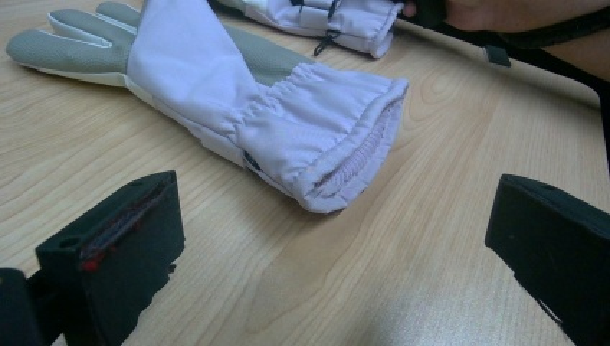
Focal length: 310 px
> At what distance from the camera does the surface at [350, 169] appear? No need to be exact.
Roughly 14 centimetres.
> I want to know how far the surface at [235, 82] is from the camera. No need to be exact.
About 16 centimetres.
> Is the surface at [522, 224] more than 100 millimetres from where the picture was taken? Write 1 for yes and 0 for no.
0
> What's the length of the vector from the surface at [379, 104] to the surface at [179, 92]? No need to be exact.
10 centimetres or so.
